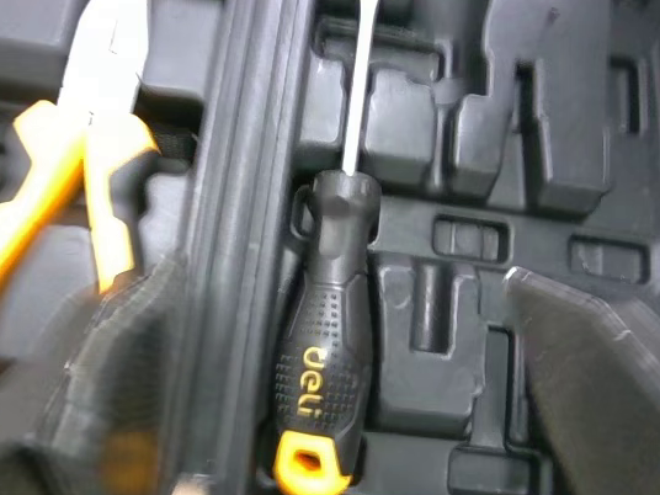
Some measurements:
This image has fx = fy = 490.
**Question:** whats closer to the camera the point at x=142, y=285 or the point at x=22, y=153
**Answer:** The point at x=142, y=285.

**Question:** Camera-to-black-handled screwdriver at pixel x=319, y=367 range?
**Answer:** 11.5 centimetres.

**Question:** How far do you reckon the point at x=563, y=265 is from the point at x=22, y=153?
**Answer:** 15.2 centimetres.

**Question:** From where this photo was taken, how far away is the point at x=52, y=43?
**Answer:** 12.9 centimetres.

**Question:** What depth does the camera see the point at x=225, y=491 at?
**Answer:** 10.6 centimetres.

**Question:** Kindly provide the distance between the point at x=52, y=43 and the point at x=225, y=491.
**Answer:** 12.5 centimetres.

